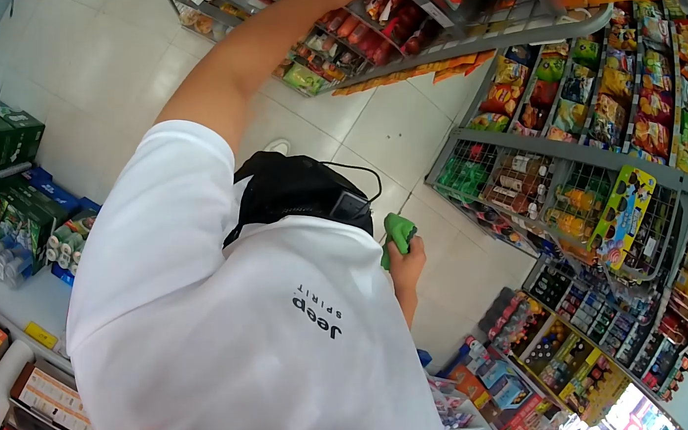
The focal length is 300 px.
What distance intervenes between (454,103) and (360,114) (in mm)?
568

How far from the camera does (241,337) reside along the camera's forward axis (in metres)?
0.155

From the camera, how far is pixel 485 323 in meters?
2.162

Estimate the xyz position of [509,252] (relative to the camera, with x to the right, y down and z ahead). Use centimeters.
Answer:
(125.6, 27.6, 202.9)

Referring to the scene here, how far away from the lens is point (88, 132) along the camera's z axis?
1113mm

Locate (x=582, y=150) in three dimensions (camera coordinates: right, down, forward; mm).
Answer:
(949, -244, 894)

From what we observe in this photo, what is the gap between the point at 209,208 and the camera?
0.613ft

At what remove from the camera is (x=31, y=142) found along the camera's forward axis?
0.848 m

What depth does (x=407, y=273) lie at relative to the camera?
60.7 cm

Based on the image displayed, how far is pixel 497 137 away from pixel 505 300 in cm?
143.5

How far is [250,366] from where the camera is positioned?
14.6 centimetres

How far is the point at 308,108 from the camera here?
4.603 ft

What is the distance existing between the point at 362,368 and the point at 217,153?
0.203 meters

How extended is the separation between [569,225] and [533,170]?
1.058 feet

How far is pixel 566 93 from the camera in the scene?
41.73 inches

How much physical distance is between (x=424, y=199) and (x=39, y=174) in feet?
7.021

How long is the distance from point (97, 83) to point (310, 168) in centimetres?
144.4

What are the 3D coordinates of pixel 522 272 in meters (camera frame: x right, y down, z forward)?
(1.539, 0.483, 2.223)
